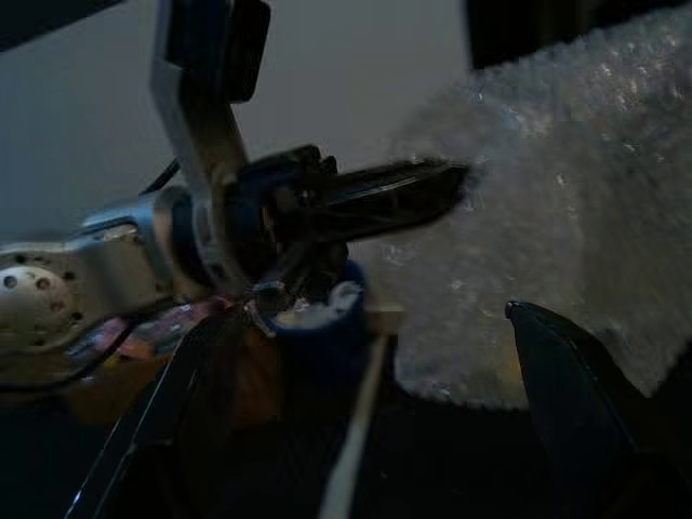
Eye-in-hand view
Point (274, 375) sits 33.9 inches from the camera.
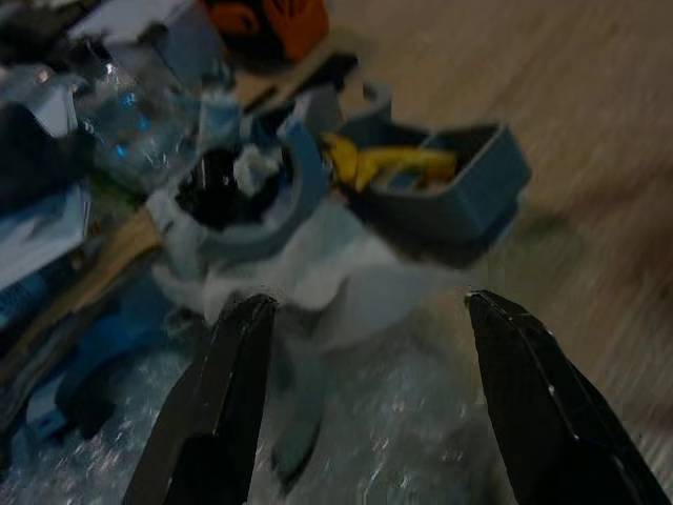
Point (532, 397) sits 3.0 inches from the camera.
